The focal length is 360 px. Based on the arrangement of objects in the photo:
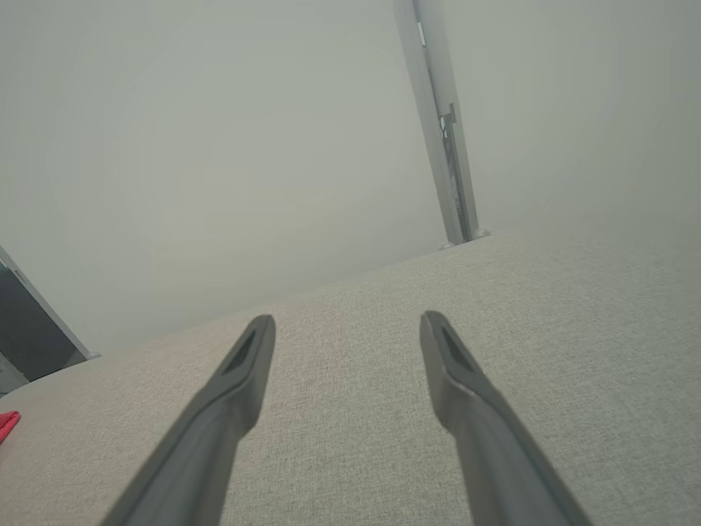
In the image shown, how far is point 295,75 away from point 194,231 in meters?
0.366

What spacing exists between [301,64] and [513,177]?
441 mm

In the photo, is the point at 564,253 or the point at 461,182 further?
the point at 461,182

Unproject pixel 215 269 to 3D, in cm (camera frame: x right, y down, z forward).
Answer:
(-29.6, 1.5, 78.1)

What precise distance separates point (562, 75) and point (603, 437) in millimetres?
597

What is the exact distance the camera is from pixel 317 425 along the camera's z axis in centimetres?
28.0

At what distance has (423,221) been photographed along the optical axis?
75.0cm

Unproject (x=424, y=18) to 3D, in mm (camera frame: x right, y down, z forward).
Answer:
(121, -399, 581)

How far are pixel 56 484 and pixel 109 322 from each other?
0.592 metres

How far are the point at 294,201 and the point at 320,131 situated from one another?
0.477 ft

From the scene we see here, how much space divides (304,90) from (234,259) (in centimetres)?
37.2

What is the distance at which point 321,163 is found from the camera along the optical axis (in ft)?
2.278

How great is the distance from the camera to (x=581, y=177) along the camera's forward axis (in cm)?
67.5

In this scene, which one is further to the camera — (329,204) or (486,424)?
(329,204)

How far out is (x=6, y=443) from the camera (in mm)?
415

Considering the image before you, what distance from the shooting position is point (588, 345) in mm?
270

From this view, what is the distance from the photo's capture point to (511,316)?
0.320m

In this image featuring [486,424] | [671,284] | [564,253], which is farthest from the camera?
[564,253]

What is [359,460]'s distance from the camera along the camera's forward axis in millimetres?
245

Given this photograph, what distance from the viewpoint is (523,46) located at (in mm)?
580

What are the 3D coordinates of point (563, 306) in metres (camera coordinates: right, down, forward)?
(0.183, 0.037, 0.312)

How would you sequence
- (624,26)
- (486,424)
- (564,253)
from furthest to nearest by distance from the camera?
(624,26) → (564,253) → (486,424)
